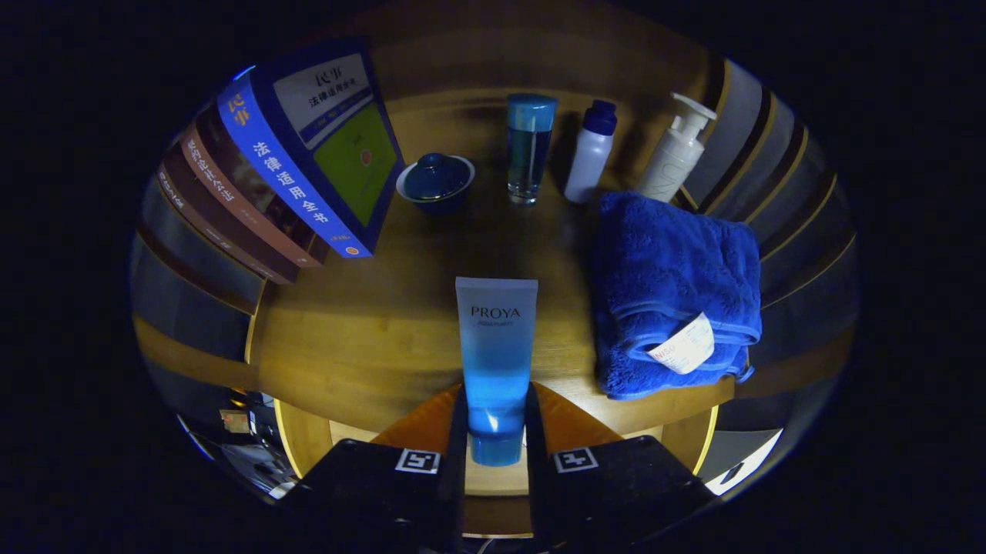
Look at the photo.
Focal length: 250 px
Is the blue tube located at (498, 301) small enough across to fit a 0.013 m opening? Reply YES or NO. NO
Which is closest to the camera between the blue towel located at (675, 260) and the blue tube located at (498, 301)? blue tube
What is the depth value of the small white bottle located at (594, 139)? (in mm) 176
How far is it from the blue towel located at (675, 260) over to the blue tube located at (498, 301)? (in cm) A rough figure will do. 14
